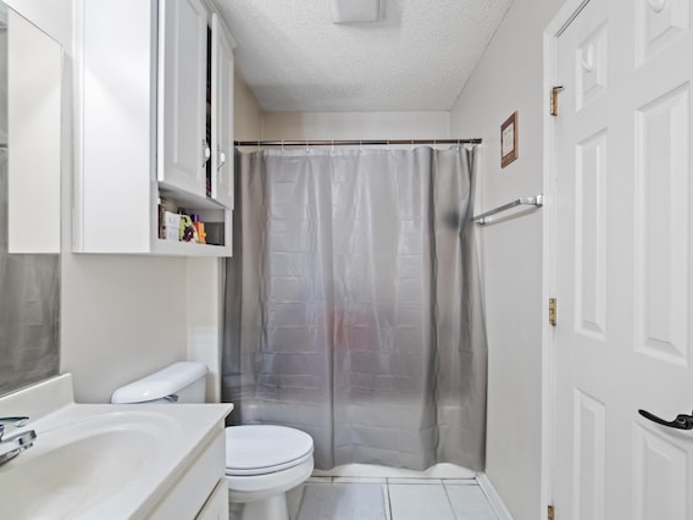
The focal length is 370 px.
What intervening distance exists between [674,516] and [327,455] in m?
1.62

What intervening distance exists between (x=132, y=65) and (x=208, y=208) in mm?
724

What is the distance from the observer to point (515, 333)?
158 centimetres

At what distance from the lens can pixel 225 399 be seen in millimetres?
2073

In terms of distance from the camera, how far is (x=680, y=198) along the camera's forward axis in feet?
2.41

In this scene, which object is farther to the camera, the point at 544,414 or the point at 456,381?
the point at 456,381

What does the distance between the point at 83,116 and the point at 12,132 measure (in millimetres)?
228

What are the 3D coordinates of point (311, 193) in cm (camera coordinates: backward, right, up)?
(-206, -19, 37)

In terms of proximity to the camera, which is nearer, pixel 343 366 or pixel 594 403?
pixel 594 403

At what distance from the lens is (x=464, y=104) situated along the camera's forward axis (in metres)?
2.34

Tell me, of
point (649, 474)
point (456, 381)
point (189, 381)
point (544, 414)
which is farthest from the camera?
point (456, 381)

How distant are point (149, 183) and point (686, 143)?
4.64 feet

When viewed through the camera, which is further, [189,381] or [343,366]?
[343,366]

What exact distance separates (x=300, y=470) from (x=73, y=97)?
5.19ft

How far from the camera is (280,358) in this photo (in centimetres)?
207

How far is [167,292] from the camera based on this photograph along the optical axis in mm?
1780

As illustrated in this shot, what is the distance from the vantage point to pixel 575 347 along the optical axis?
44.0 inches

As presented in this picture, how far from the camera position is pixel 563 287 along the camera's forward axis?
1.18 m

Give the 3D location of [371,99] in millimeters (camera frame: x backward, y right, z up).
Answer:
(-2532, 178, 1113)

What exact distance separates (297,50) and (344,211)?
89cm

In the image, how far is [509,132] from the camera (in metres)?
1.60

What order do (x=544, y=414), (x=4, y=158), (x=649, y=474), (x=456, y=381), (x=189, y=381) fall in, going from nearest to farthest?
(x=649, y=474), (x=4, y=158), (x=544, y=414), (x=189, y=381), (x=456, y=381)

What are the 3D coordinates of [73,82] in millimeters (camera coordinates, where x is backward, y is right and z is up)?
(-1203, -864, 564)
